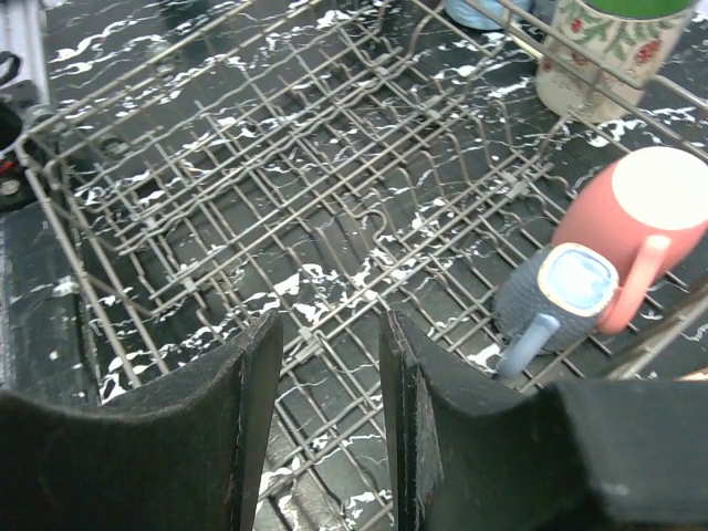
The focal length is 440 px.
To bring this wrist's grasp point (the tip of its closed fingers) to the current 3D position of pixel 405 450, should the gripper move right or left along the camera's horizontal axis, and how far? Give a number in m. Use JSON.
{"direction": "right", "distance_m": 0.021}

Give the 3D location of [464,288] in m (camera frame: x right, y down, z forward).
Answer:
(0.090, 0.015, 0.358)

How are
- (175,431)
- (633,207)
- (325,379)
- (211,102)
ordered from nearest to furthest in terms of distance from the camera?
(175,431)
(633,207)
(325,379)
(211,102)

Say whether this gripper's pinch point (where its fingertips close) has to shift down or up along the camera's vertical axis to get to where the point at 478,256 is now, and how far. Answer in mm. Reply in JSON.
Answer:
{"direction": "up", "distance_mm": 28}

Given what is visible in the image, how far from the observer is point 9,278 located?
0.431 metres

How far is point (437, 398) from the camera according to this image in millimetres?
75

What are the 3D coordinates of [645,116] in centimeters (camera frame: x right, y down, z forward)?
(23.6, -12.4, 34.9)

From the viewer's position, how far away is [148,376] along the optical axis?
0.368 metres

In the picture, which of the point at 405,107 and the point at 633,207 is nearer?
the point at 633,207

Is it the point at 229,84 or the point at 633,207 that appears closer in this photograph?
the point at 633,207

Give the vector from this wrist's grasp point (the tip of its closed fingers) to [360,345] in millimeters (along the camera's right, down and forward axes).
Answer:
(12, 44, 199)

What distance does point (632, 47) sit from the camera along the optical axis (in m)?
0.343

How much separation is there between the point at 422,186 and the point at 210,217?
0.677 ft

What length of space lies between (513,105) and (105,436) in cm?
47.7

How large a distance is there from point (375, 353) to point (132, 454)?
30.8 centimetres

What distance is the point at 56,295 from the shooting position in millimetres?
418

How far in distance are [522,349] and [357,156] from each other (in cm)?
24.7

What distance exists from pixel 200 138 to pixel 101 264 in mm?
168

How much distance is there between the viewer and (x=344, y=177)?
42.9 cm

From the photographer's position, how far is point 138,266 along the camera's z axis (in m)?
0.411

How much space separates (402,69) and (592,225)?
0.290 meters

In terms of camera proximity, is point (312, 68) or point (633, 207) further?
point (312, 68)

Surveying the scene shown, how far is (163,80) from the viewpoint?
1.723 ft

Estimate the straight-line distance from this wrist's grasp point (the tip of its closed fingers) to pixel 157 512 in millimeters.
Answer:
91

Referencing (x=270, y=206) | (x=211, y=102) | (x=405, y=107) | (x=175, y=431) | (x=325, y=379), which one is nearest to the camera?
(x=175, y=431)

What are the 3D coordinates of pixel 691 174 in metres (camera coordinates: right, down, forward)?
(0.203, -0.057, 0.259)

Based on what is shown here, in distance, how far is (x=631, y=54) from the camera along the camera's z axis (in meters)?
0.349
